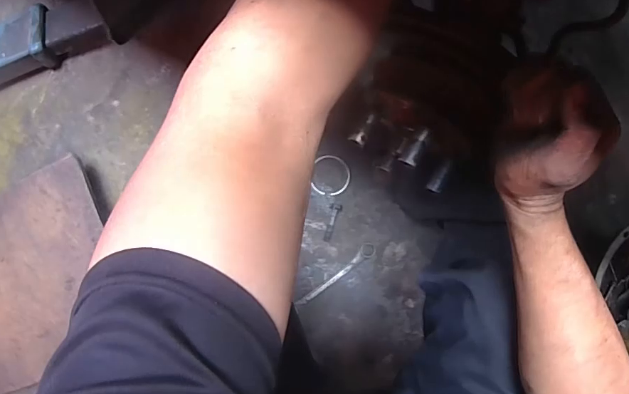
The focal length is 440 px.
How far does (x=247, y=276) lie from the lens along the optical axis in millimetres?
162

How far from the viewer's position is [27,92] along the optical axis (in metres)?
0.783

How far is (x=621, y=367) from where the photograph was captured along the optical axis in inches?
10.42

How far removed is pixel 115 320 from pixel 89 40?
34.49 inches

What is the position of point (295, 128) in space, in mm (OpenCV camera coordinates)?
(-10, -34, 219)

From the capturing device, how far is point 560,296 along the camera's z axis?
273 millimetres

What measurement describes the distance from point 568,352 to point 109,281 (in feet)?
0.988

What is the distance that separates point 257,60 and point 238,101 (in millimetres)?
21

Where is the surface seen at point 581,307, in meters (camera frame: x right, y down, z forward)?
(0.191, 0.087, 0.272)

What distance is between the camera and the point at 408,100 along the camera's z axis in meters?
0.428

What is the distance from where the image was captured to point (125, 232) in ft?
0.541

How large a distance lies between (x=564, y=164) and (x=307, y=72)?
150 millimetres

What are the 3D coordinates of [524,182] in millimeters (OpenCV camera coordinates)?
(128, -7, 247)

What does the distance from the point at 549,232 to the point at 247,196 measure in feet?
0.694

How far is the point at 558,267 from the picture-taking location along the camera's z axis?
0.893ft

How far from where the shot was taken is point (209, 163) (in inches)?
6.96

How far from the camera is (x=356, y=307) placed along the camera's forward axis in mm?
812
